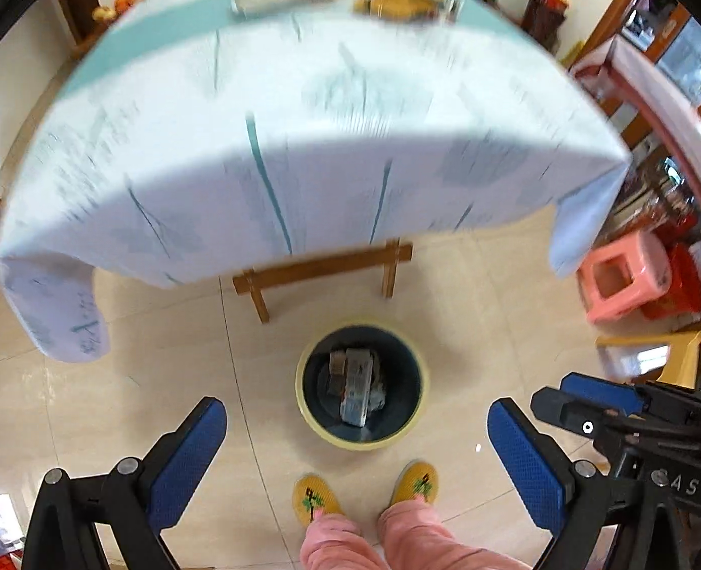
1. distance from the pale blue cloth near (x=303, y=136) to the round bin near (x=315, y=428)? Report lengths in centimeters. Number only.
46.8
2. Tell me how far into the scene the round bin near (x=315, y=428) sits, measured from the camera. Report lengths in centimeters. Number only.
49.9
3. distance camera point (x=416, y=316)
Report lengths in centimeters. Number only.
84.0
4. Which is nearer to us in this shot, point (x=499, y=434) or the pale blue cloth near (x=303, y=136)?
point (x=499, y=434)
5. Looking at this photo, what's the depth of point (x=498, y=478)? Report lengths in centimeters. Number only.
69.9
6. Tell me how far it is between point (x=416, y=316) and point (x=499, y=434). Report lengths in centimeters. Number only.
75.6
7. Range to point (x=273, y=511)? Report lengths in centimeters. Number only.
63.1
